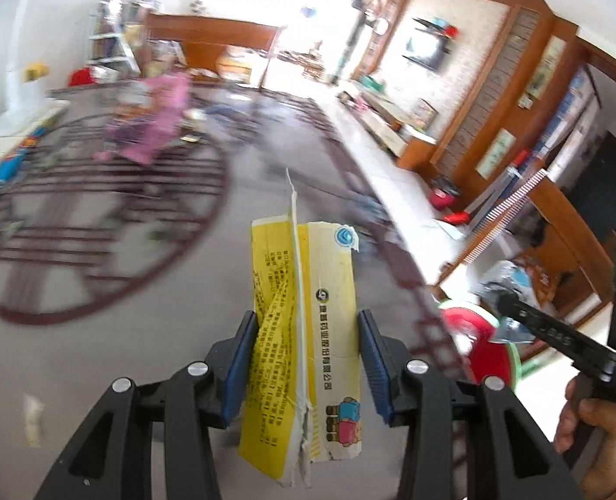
- Estimate, in the real 3D scene, the distance from the bin at (482,347) to the spot at (310,35).
(A) 546 cm
(B) 801 cm
- (A) 546 cm
- am i right that the spot at (501,161) is further from camera than the bin at (482,347)
(A) Yes
(B) No
- (A) Yes
- distance camera the spot at (503,246)
(A) 226 cm
(B) 494 cm
- (A) 226 cm
- Could you tell me how far apart the spot at (343,120) and the spot at (483,164) really are?
(A) 175 cm
(B) 262 cm
(C) 116 cm
- (A) 175 cm
- how far away is the spot at (483,164) from the camera in this shot
(A) 97 cm
(B) 383 cm
(C) 193 cm
- (C) 193 cm
- How far is the spot at (480,175) from the spot at (501,161)?
(A) 13 cm
(B) 9 cm
(C) 25 cm
(D) 18 cm
- (C) 25 cm
- Which is the far one, the spot at (343,120) or the spot at (480,175)?
(A) the spot at (480,175)
(B) the spot at (343,120)
- (B) the spot at (343,120)
- Tell me the distance between the spot at (325,42) and the spot at (503,246).
(A) 455 cm
(B) 996 cm
- (A) 455 cm
